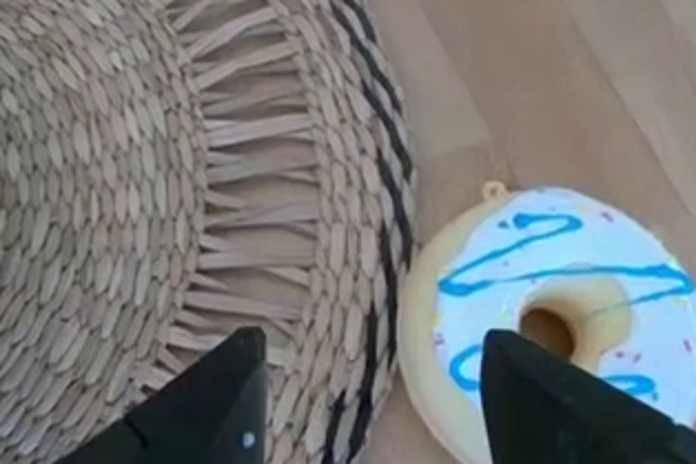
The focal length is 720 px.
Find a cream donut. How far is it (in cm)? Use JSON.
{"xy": [546, 260], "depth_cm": 19.3}
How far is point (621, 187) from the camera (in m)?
0.232
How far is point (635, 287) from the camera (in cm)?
19.0
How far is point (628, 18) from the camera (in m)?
0.252
